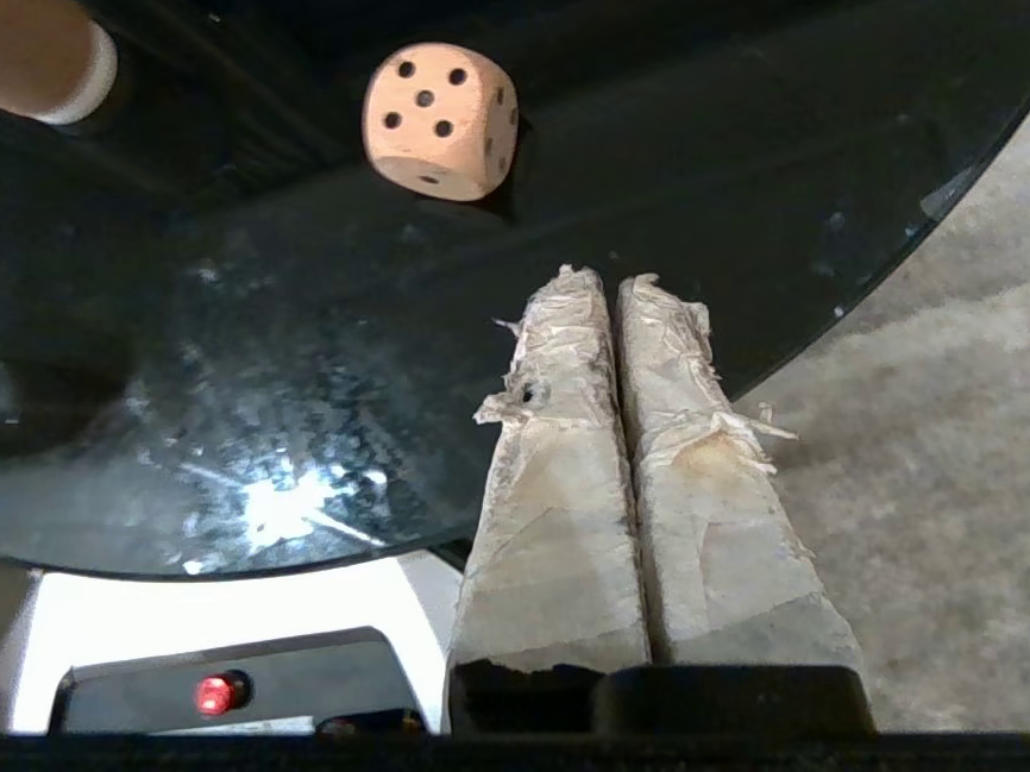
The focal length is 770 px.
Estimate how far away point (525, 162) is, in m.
0.349
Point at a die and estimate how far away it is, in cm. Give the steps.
Location: (441, 101)
Edge pixels: (365, 106), (517, 135)
Apparent size = sqrt((517 - 365)^2 + (135 - 106)^2) = 155 px
Actual size: about 6.4 cm
Distance from the camera = focal length * actual size / apparent size = 770 * 6.4 / 155 = 31.8 cm
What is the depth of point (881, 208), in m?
0.317
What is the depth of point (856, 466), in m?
0.715
